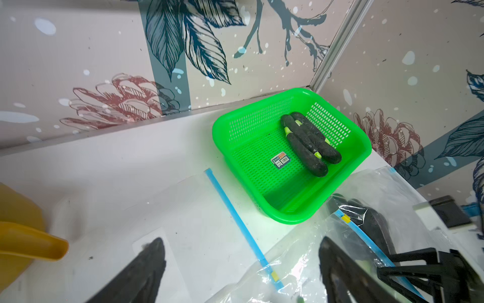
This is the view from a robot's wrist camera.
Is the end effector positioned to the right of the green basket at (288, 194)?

nope

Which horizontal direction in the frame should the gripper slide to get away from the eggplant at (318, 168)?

left

